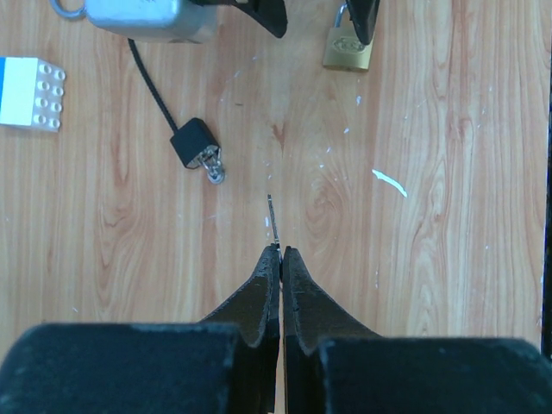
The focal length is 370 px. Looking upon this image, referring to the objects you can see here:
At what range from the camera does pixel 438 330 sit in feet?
0.923

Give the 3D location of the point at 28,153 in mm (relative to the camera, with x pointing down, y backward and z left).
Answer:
(-56, -395, 259)

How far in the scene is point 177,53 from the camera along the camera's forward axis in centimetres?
34.8

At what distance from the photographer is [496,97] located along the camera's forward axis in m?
0.273

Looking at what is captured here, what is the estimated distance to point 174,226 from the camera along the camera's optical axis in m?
0.345

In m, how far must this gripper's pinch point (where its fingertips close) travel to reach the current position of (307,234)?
0.163

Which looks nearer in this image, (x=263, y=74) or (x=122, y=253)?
(x=263, y=74)

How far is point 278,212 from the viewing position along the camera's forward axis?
1.045 feet

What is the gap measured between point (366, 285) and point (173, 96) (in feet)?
0.789

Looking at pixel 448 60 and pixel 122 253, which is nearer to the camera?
pixel 448 60

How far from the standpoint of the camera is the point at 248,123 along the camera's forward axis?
1.072ft

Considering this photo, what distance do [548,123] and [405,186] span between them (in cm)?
10.9

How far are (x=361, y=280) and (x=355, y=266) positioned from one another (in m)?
0.012

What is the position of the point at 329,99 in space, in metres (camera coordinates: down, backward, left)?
(-0.089, -0.308, -0.044)

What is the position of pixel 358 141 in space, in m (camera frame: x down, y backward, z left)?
(-0.053, -0.300, -0.067)

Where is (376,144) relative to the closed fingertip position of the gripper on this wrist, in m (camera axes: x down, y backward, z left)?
(-0.069, -0.147, -0.078)

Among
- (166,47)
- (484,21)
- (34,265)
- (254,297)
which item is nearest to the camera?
(254,297)

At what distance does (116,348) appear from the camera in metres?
0.033

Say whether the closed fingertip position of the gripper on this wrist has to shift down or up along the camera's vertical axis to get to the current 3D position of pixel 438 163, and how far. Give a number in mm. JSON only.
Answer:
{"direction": "up", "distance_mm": 53}

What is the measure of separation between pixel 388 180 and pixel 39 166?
349 mm

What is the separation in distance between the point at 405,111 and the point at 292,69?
0.101 m

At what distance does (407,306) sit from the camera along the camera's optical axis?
288mm

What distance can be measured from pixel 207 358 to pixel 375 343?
0.049ft

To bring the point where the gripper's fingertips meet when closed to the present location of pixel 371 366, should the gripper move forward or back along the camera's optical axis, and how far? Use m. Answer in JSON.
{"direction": "back", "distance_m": 0.117}

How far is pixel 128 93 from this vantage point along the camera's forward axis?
361 millimetres

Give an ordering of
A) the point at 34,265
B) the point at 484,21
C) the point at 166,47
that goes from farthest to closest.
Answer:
the point at 34,265 > the point at 166,47 > the point at 484,21

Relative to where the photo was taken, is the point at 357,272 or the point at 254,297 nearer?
the point at 254,297
